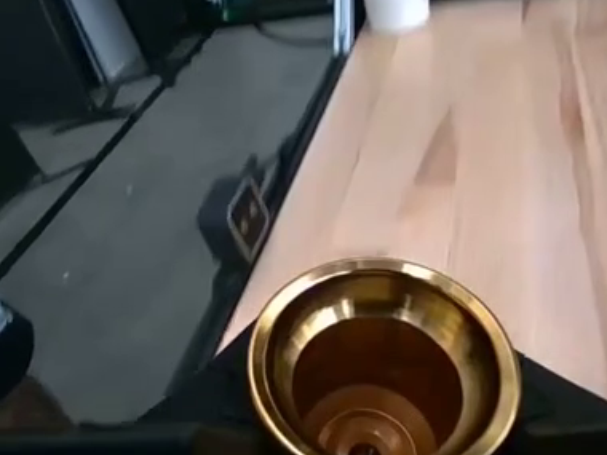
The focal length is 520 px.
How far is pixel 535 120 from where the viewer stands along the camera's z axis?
16.63 inches

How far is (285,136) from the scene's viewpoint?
0.498 meters

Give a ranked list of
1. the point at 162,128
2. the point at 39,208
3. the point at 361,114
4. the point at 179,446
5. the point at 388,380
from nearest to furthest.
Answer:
the point at 179,446 → the point at 388,380 → the point at 361,114 → the point at 39,208 → the point at 162,128

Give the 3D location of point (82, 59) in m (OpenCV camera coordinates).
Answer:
(-1.194, -0.907, 2.814)

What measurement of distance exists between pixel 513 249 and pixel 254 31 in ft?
1.764

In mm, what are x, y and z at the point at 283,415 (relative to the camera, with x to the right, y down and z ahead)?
(-2, 24, 67)

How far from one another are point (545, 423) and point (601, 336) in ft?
0.836

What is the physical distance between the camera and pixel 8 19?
2.525 meters

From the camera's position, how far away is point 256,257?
1.263ft

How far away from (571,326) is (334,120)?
29.2 centimetres

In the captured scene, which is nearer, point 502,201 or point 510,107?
point 502,201

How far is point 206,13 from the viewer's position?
748mm

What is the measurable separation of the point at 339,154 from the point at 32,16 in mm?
2654

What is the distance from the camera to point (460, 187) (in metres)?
0.386

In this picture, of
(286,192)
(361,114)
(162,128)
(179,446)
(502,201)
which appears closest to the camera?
(179,446)

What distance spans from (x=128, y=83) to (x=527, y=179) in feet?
9.550

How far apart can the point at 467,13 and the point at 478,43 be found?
0.267ft

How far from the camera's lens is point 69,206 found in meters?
2.109

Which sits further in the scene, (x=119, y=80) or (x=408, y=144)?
(x=119, y=80)

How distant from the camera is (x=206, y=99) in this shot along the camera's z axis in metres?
2.538

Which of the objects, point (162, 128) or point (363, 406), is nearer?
point (363, 406)

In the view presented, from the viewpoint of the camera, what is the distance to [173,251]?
173.0 centimetres

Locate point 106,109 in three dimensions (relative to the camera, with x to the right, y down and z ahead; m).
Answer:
(-1.035, -0.622, 2.742)
